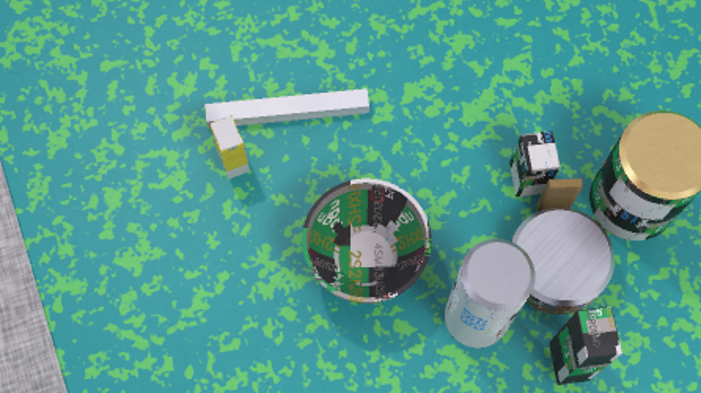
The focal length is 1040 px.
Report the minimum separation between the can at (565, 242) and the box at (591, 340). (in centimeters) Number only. 2.1
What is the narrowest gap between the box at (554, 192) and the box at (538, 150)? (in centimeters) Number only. 0.8
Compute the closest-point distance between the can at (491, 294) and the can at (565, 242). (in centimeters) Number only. 1.2
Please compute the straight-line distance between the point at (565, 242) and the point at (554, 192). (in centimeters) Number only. 4.2
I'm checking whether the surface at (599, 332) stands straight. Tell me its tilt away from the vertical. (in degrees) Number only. 90
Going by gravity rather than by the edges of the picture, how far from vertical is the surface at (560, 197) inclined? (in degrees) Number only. 0
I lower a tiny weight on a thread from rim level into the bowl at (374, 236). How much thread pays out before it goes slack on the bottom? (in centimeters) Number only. 4.9
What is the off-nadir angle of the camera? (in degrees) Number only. 20
